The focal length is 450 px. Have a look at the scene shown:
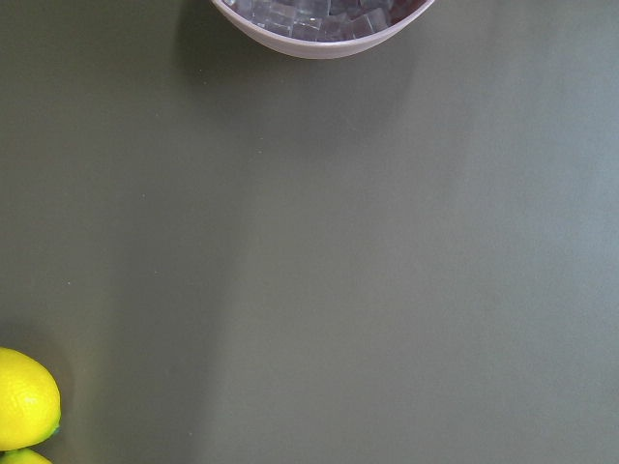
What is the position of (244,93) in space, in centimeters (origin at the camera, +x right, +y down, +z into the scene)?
(-5.7, -11.7, 38.2)

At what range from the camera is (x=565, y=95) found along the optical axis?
0.40 m

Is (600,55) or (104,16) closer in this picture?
(104,16)

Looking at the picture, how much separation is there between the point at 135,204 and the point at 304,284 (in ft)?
0.52

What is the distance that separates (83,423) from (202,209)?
20.5cm

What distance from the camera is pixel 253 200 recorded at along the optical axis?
0.38m

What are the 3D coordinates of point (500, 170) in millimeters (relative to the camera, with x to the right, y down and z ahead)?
(168, -53, 395)

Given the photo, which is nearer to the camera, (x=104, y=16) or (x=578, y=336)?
(x=104, y=16)

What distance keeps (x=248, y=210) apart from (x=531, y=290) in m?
0.26

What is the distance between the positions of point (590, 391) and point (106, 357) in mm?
424

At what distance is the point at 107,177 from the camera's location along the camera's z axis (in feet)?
1.23

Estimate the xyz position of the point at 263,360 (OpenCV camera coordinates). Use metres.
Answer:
(-0.040, 0.111, 0.382)

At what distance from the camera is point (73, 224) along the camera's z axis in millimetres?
373

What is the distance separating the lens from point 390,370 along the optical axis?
0.39 m

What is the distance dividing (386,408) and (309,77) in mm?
294

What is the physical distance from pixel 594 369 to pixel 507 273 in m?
0.12

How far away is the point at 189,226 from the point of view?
379 mm

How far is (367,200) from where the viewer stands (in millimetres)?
388

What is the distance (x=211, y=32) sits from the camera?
38.0 centimetres

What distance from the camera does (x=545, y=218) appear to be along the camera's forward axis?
0.40 meters
